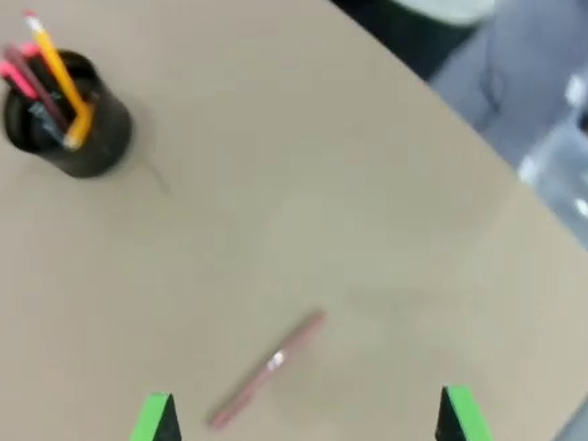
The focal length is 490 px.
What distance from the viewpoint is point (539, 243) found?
429 millimetres

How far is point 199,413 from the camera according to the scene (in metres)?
0.393

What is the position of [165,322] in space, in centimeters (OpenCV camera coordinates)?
(-11.0, 8.6, 40.0)

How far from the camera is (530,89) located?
146.6cm

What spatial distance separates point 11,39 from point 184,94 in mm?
207

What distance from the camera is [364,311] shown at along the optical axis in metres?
0.411

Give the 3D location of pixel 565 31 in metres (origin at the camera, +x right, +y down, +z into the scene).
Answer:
(0.983, -0.715, 1.506)

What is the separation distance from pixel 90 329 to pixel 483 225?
14.39 inches

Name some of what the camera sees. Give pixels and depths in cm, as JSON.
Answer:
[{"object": "red pen", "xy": [266, 371], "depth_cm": 39.6}]

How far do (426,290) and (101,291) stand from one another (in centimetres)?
28.5

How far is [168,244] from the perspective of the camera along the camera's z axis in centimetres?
40.7

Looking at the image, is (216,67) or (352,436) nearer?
(352,436)

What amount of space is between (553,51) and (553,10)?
0.616 ft

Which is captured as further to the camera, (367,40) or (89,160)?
(367,40)

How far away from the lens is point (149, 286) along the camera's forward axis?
0.402 m

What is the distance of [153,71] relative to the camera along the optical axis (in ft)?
1.394

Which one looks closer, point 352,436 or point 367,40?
point 352,436

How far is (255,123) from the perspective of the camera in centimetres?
42.4
